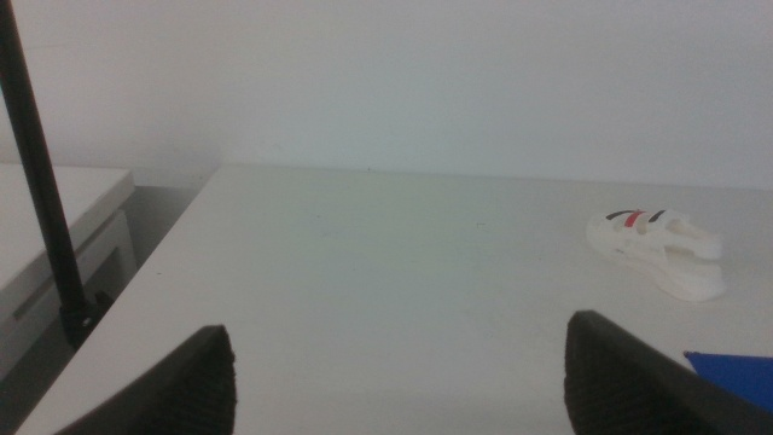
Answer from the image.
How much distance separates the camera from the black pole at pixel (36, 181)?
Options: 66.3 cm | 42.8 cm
42.8 cm
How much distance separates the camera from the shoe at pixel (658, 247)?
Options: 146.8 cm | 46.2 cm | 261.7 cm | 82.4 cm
46.2 cm
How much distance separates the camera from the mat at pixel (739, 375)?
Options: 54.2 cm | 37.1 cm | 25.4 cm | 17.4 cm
37.1 cm
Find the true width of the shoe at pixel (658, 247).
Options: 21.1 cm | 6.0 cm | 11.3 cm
6.0 cm
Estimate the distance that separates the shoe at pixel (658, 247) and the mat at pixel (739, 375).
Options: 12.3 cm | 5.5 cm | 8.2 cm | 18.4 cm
12.3 cm
